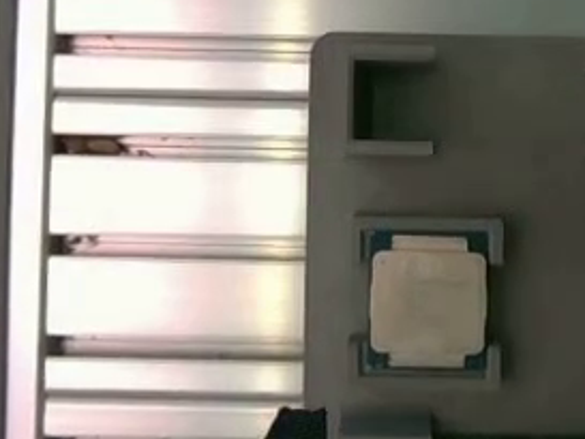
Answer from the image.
Give me the range from the camera to the surface at column 408, row 431. [mm] Roughly is fine.
The camera is 319 mm from the surface at column 408, row 431.
The surface at column 161, row 264 — depth in mm? Roughly is fine.
It's 351 mm away.
What distance is there between the surface at column 95, row 412 and the surface at column 350, row 208 in mm? Roughly is fine.
Looks like 130 mm.
How far back from the lens is the surface at column 530, row 339 in mm? Roughly is fine.
Estimated at 327 mm.
What depth does the camera see the surface at column 446, row 247 at in mm? Roughly is fine.
It's 314 mm away.
Not the pixel distance, the real one: how far is the surface at column 161, row 264 from the surface at column 391, row 88 in mm? Roughly is fine.
I get 114 mm.
Find the depth of the surface at column 95, row 412. [mm] Roughly is fine.
Depth: 360 mm.
